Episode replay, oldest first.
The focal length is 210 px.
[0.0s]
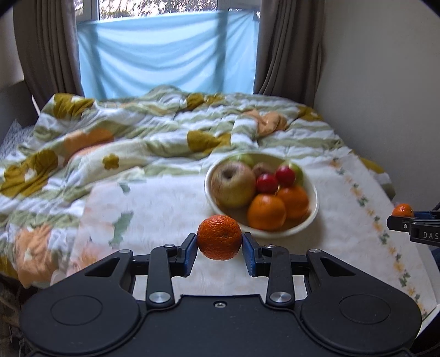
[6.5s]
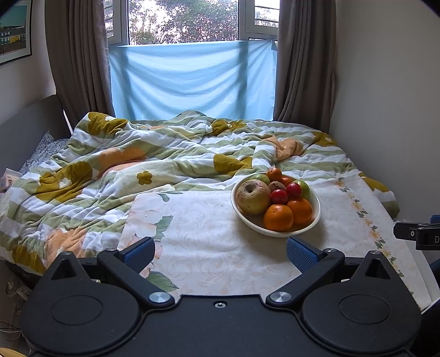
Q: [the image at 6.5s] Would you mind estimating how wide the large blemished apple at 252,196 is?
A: 71 millimetres
